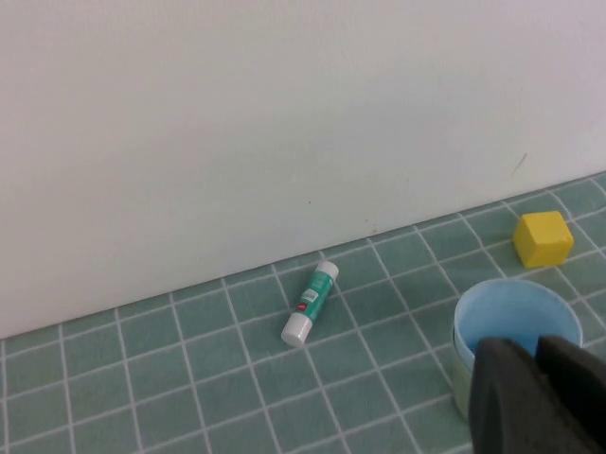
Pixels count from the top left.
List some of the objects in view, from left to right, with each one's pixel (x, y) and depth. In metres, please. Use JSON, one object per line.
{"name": "green glue stick", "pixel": [299, 323], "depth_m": 0.480}
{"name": "blue cup", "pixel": [521, 311], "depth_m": 0.399}
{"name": "yellow block", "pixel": [540, 239], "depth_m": 0.501}

